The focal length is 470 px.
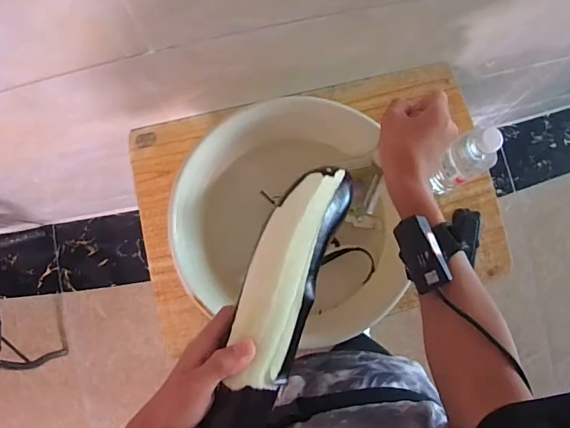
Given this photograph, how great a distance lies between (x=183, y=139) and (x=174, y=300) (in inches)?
10.90

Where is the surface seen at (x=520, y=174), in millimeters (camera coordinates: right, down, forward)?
(869, -110, 1590)

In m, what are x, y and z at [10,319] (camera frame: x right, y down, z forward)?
(-0.973, 0.430, 1.476)

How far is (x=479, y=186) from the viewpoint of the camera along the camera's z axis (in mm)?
794

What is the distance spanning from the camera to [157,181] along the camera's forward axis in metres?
0.778

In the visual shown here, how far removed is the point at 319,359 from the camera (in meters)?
0.616

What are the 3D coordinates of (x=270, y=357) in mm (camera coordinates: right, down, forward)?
(-11, 119, 379)

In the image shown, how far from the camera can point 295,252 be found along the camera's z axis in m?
0.392

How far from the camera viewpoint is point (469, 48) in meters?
0.784

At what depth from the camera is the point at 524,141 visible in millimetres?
1622

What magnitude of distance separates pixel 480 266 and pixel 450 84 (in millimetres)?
345

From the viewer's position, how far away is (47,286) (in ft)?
4.980

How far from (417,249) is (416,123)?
0.486ft

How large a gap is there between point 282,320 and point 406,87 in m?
0.590

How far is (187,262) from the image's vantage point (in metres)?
0.652

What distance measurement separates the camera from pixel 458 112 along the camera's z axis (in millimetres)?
813

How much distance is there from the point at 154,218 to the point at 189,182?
0.150 metres
